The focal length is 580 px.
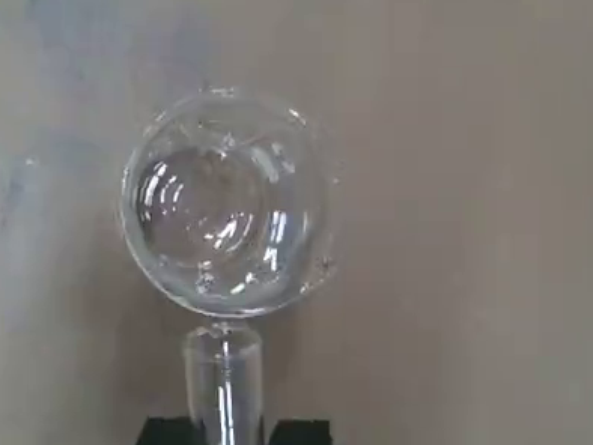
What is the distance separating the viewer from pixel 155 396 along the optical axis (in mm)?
282

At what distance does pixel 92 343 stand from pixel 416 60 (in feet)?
0.732

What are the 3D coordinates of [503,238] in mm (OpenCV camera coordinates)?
(118, 10, 339)

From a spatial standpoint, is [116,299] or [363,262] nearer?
[116,299]

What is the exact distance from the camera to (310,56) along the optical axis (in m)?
0.305

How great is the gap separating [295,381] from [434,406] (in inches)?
3.33

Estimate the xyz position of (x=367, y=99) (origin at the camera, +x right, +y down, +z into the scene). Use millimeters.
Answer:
(37, -64, 314)

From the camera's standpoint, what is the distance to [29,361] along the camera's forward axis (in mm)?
265

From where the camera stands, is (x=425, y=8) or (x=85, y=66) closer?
(x=85, y=66)

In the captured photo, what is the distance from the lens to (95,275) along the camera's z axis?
0.274 meters

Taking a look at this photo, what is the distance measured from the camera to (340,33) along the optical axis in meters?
0.310

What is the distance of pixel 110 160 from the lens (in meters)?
0.276

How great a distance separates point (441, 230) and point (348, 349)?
84 millimetres

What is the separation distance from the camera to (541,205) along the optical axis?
0.346 m

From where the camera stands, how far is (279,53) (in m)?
0.300

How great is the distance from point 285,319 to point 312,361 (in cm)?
2.8

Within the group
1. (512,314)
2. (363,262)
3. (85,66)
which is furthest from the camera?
(512,314)
